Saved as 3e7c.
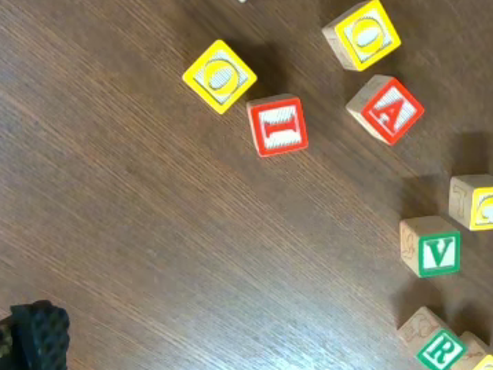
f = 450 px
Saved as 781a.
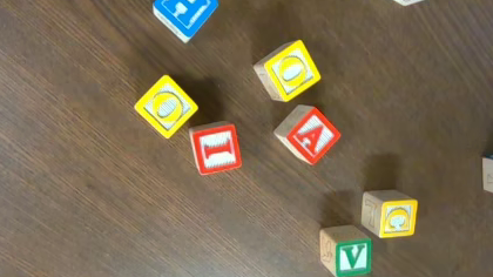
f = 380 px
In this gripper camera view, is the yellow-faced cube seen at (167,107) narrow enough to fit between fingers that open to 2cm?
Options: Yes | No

No

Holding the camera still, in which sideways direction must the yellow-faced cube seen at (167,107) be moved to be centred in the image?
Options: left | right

right

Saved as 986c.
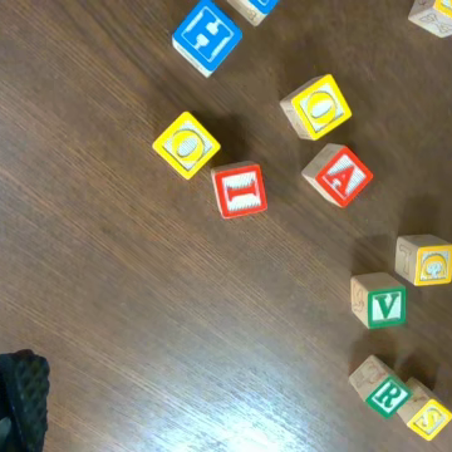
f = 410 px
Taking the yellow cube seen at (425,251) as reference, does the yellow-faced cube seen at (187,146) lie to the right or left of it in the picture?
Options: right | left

left

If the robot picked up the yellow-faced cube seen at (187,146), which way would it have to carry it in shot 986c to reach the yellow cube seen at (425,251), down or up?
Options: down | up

down

